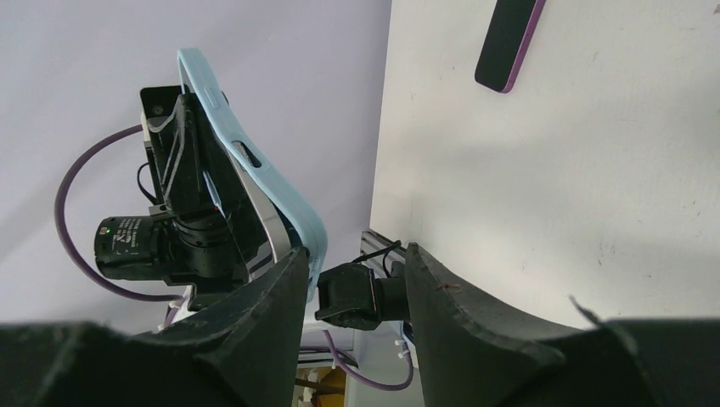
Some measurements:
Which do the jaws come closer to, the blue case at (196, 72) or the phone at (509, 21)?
The blue case — that one's closer.
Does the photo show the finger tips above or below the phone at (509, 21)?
The finger tips appear below the phone at (509, 21) in the photo.
